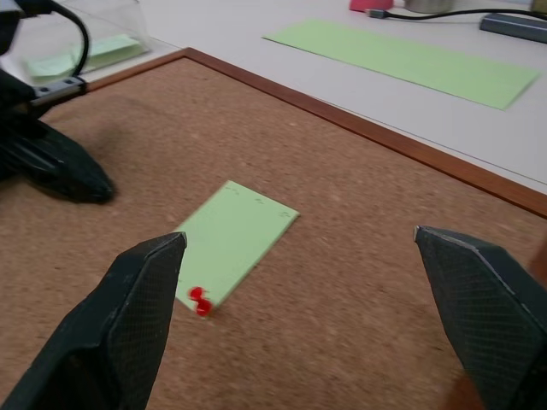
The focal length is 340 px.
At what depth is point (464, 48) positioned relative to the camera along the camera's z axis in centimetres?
37.9

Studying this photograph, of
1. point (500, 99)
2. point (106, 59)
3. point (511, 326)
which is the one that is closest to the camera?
point (511, 326)

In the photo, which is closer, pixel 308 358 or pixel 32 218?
pixel 308 358

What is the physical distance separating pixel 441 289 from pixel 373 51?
365 millimetres

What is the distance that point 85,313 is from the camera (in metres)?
0.062

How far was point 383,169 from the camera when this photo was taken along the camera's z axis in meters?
0.214

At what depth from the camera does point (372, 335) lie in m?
0.139

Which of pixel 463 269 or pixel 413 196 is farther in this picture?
pixel 413 196

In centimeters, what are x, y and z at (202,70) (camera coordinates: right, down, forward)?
(-6.7, -13.8, 34.0)

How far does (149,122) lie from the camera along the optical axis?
27.2cm

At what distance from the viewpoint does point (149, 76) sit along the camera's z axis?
339 millimetres

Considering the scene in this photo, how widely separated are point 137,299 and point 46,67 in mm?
426

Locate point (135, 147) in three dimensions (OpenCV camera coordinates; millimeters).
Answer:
(-98, -43, 248)

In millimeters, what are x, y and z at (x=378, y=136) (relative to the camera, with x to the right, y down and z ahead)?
(77, -49, 237)

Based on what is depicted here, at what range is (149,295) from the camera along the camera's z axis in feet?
0.244

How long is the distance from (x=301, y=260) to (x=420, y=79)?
0.849 ft

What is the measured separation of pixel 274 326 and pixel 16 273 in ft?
0.445

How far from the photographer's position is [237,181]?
21.4 cm

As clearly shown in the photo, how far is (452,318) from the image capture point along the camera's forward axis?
83 mm

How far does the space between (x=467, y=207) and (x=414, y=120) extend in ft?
0.376

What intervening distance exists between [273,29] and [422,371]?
45.4 cm

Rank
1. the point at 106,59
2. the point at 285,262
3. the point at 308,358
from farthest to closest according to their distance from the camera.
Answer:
the point at 106,59, the point at 285,262, the point at 308,358

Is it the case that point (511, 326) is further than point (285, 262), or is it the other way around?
point (285, 262)
